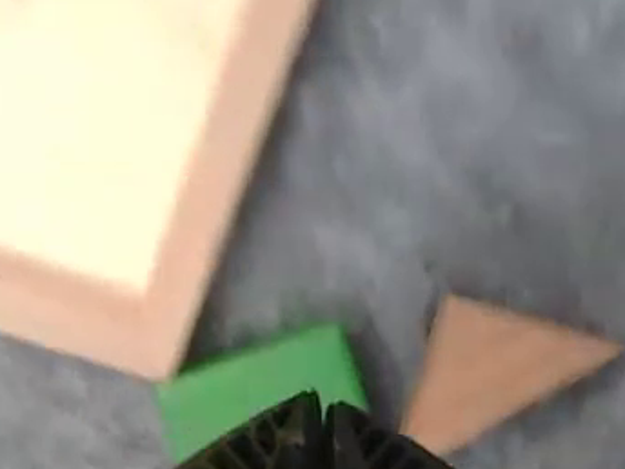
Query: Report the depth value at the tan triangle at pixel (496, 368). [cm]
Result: 14 cm
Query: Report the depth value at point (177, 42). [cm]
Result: 14 cm
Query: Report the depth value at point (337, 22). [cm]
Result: 14 cm
